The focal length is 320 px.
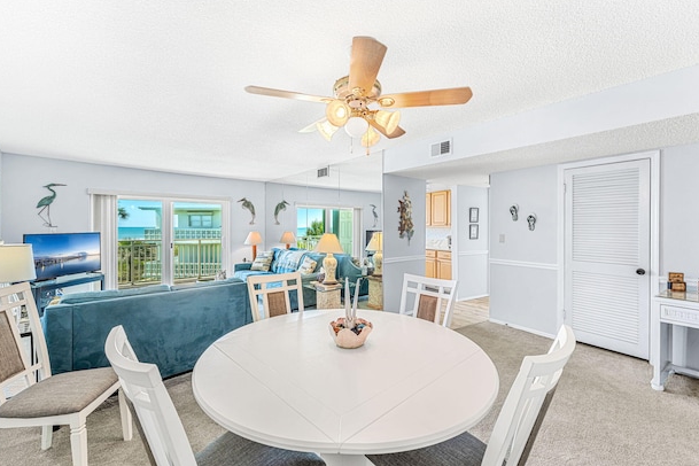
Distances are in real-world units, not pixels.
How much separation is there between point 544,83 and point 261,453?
275 cm

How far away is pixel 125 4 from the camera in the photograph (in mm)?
1411

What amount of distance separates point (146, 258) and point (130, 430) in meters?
4.46

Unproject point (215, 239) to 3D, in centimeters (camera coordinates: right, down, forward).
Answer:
(-264, 12, 630)

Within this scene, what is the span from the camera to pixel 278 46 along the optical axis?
176 cm

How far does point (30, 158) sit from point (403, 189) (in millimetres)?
5237

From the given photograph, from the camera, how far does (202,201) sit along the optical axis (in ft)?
19.9

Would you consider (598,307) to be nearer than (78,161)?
Yes

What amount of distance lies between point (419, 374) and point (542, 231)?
11.1ft

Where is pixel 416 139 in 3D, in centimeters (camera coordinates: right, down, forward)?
(78, -110, 380)

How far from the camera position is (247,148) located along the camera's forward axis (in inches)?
157

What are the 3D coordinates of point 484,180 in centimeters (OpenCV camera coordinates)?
(213, -82, 514)

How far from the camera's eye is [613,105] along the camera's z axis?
7.89ft

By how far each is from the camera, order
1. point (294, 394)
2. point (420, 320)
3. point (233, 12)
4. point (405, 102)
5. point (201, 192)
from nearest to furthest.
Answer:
point (294, 394), point (233, 12), point (405, 102), point (420, 320), point (201, 192)

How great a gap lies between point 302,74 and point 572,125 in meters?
2.17

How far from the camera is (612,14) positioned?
1540mm

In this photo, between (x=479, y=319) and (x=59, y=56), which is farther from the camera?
(x=479, y=319)

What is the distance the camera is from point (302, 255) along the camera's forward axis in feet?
18.1

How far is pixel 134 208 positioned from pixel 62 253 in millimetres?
1445

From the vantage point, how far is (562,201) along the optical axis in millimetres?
3735

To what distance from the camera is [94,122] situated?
117 inches

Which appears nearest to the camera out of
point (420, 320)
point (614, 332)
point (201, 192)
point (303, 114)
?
point (420, 320)

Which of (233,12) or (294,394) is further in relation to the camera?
(233,12)
